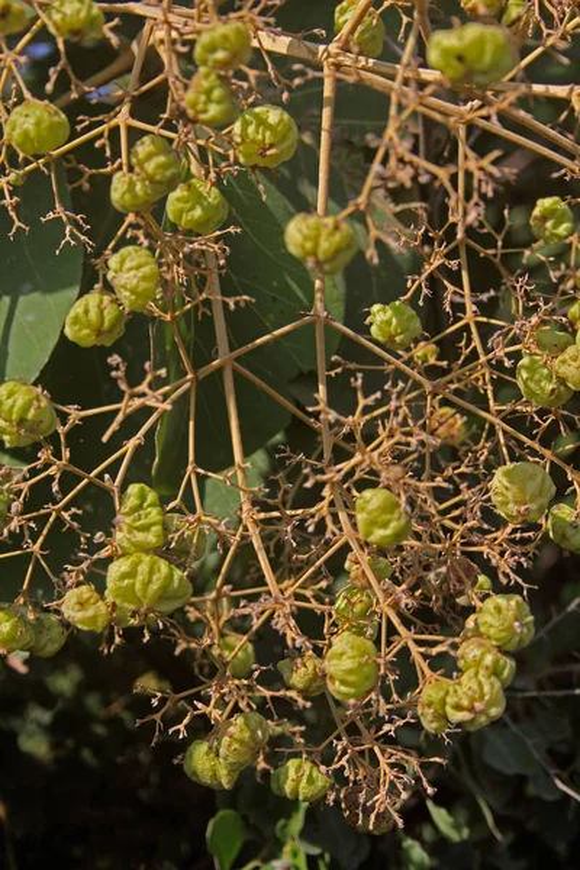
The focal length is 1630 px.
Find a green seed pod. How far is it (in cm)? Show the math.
Pixel: (471, 54)
Opposite edges: (427, 52), (516, 55)
Apparent size = √((516 − 427)² + (55 − 52)²) = 89 px
Real size ≈ 1.2 cm
Depth = focal length × real size / apparent size = 1630 × 1.2 / 89 = 22.0 cm
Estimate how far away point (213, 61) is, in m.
0.232
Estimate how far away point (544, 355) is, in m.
0.262
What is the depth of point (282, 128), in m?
0.248
